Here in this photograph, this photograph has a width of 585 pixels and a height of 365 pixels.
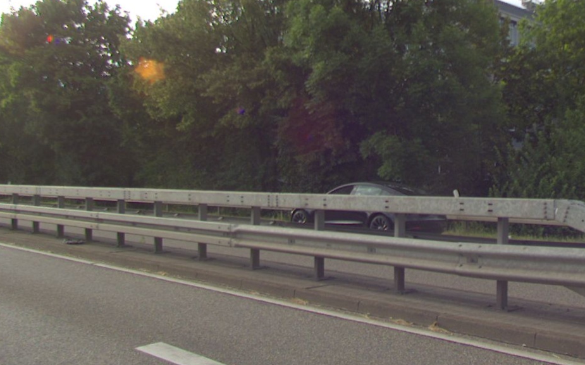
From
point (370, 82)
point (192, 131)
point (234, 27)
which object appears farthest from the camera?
point (192, 131)

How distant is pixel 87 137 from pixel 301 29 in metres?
23.1

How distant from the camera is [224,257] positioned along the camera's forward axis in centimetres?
1052

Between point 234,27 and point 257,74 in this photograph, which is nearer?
point 257,74

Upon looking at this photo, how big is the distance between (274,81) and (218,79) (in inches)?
84.4

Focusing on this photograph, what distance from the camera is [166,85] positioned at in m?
29.1

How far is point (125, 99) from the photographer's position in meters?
34.0

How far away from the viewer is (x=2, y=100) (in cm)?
4737

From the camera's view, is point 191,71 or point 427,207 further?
point 191,71

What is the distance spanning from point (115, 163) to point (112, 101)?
9.85 meters

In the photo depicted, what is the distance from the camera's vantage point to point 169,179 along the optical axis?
3543 centimetres

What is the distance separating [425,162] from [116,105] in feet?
62.1

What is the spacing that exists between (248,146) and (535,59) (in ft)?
53.6

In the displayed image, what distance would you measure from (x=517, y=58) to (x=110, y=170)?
84.5 ft

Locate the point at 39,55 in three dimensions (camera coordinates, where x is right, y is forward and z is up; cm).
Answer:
(-1560, 4177, 778)

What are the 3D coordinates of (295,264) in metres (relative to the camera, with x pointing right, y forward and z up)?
(0.08, 10.79, -1.34)

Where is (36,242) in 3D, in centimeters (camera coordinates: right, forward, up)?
(-499, 1337, -113)

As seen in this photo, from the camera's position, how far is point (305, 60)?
2160 centimetres

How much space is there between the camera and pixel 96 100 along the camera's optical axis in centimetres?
4097

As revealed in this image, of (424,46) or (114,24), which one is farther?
(114,24)

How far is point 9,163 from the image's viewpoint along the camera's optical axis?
5220cm

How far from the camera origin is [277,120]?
24345 mm

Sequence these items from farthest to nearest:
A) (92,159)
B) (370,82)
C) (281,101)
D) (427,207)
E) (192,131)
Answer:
(92,159), (192,131), (281,101), (370,82), (427,207)
